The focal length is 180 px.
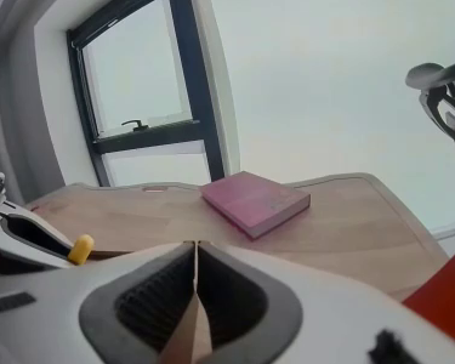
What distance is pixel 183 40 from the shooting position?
66.6cm

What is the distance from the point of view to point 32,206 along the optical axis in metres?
0.57

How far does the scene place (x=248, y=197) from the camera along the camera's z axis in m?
0.42

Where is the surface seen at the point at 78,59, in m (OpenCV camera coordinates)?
(-1.009, -0.823, 0.815)

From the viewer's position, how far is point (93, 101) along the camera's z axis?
3.213 feet

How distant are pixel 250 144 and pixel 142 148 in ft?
2.12

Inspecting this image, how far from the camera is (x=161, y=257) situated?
0.283ft

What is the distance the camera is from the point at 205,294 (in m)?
0.10

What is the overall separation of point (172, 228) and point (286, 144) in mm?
695

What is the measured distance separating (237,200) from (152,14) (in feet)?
3.49

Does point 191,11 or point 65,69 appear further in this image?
point 65,69

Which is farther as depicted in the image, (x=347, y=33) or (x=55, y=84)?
(x=55, y=84)

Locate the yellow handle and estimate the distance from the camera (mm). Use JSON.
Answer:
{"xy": [82, 248], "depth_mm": 145}

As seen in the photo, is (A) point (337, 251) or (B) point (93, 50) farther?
(B) point (93, 50)

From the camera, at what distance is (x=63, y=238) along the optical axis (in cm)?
15.6

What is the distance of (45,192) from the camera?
1.04 m

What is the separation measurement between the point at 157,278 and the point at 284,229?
313 millimetres

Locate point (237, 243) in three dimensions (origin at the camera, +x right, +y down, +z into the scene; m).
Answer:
(0.019, 0.111, 0.333)
